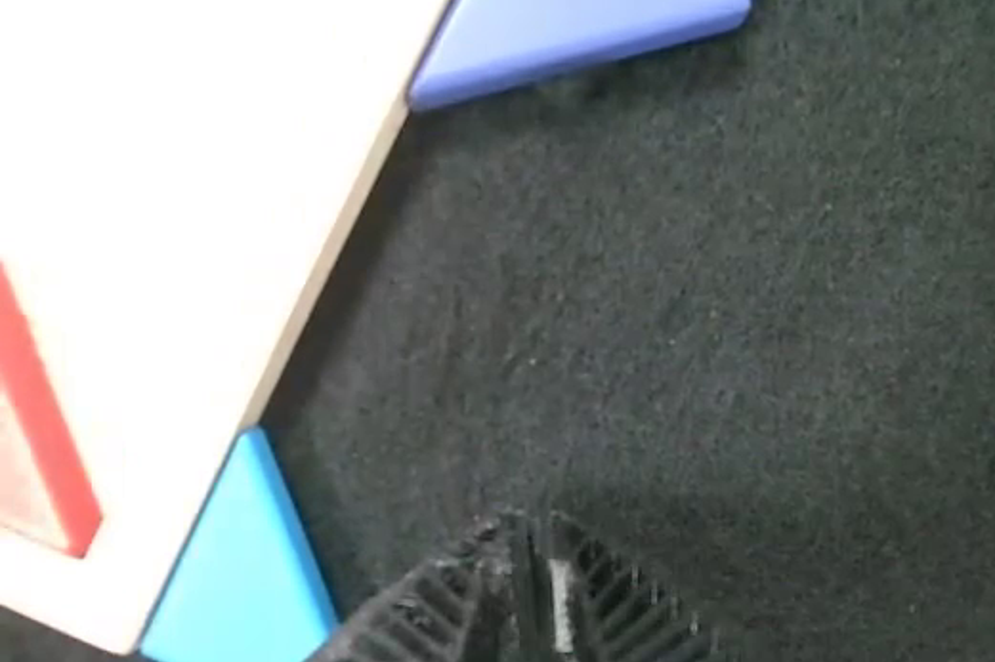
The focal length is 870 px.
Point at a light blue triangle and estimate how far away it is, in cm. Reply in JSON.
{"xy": [232, 573], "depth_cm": 12.2}
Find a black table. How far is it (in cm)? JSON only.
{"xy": [917, 266], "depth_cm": 13.3}
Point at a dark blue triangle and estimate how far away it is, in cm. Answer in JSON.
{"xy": [575, 25], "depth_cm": 11.6}
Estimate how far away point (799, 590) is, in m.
0.136
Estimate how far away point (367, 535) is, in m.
0.131
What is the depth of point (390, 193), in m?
0.127
